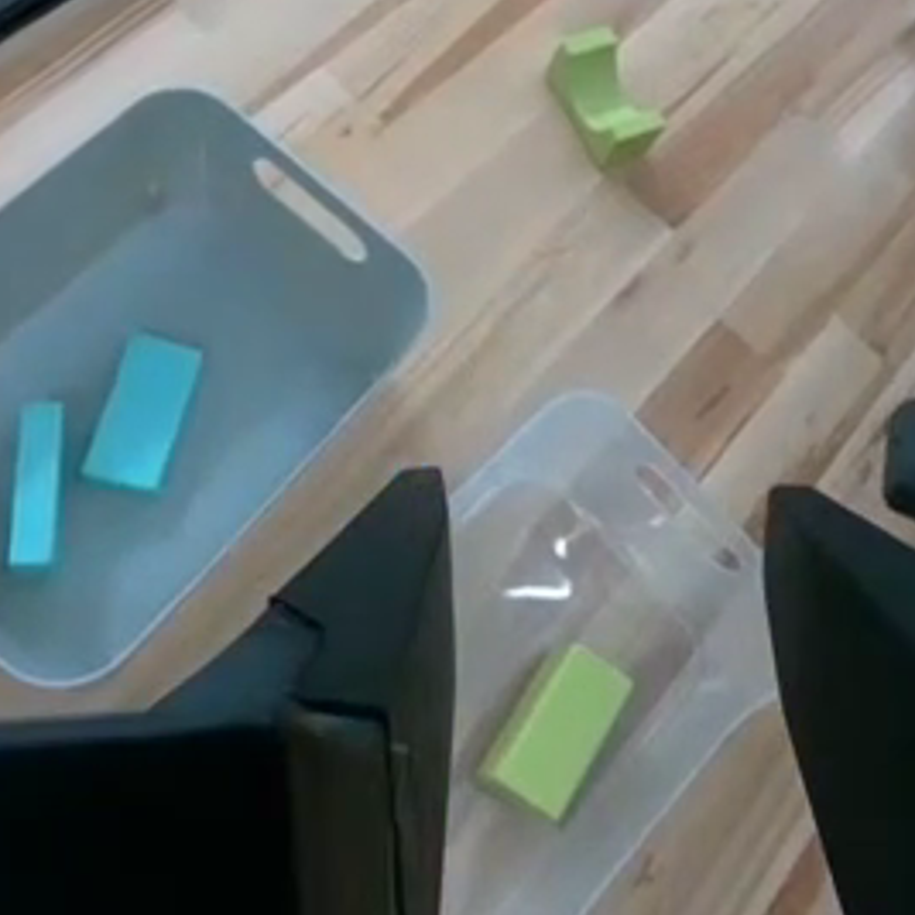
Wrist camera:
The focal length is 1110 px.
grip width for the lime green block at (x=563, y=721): 3 centimetres.
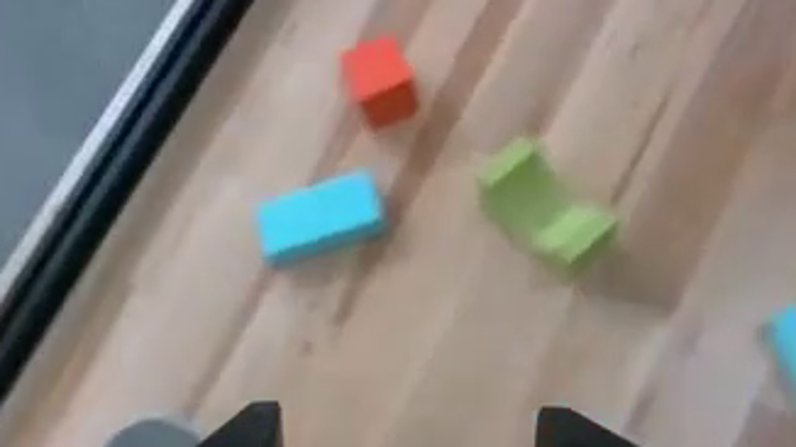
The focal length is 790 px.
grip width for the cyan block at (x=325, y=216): 3 centimetres.
